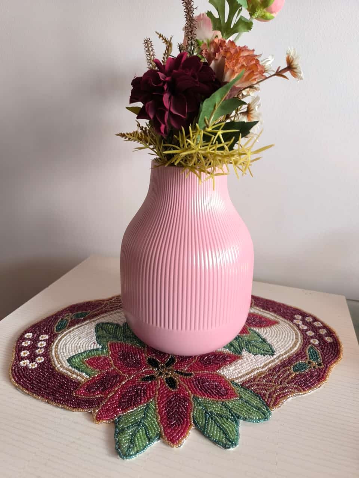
1. How far does the oval beaded mat extend at its longest (meters)?
0.380
2. How long does the orange carnation measure from end to end (meters)?
0.070
3. Is the pink ceramic vase's width under 0.27 m?
yes
4. Whats the length of the pink ceramic vase
Measure in meters.
0.209
5. Estimate the camera's range to the yellow-green spiky foliage. Measure in meters.
0.542
